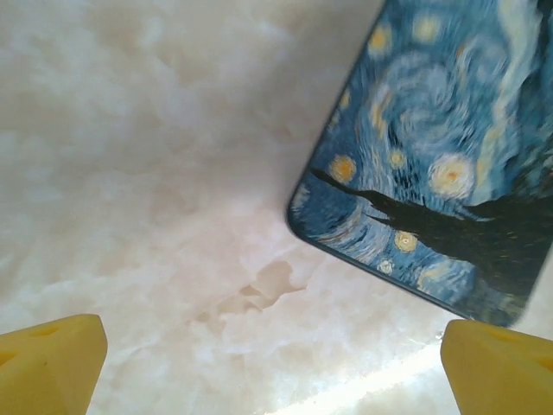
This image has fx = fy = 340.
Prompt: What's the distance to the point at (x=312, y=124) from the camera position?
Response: It's about 9.7 inches away.

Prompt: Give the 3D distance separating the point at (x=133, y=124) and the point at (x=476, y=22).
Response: approx 8.7 inches

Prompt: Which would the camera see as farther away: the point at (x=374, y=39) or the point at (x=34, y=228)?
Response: It's the point at (x=34, y=228).

